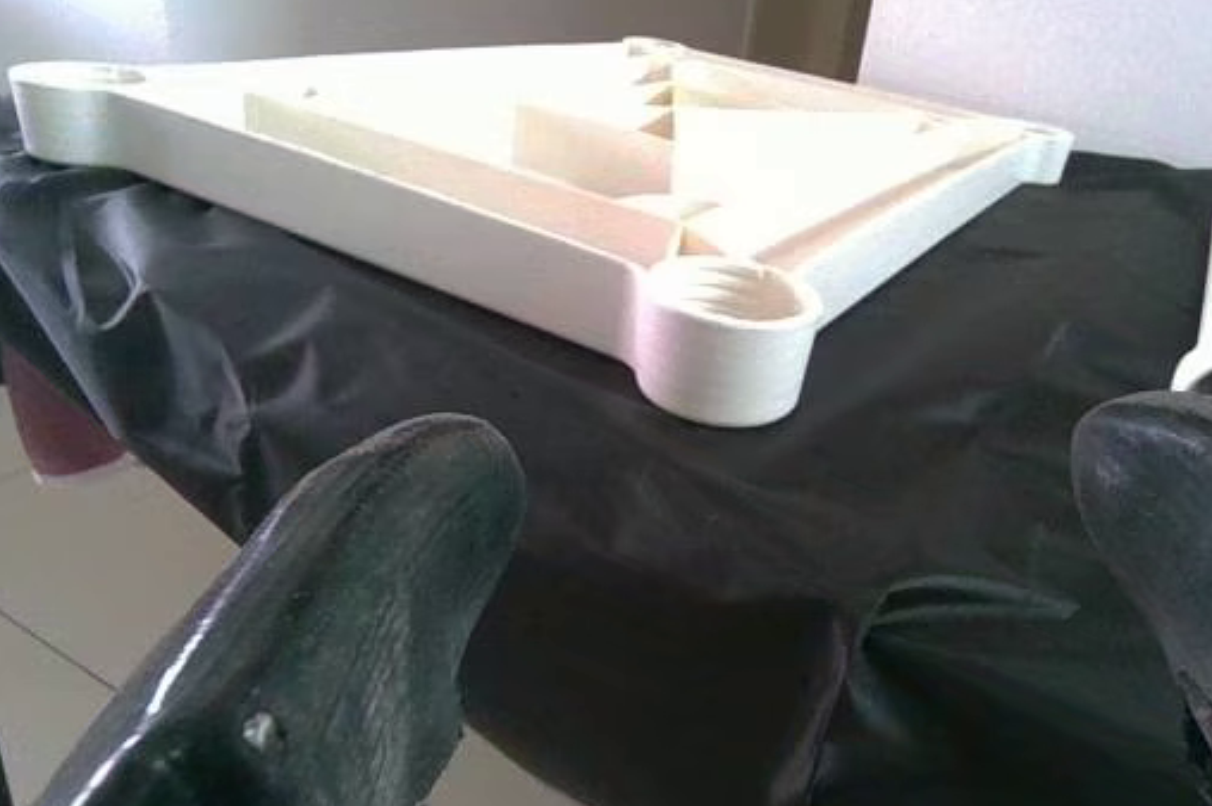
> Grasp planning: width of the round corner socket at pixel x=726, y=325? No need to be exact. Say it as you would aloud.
two inches
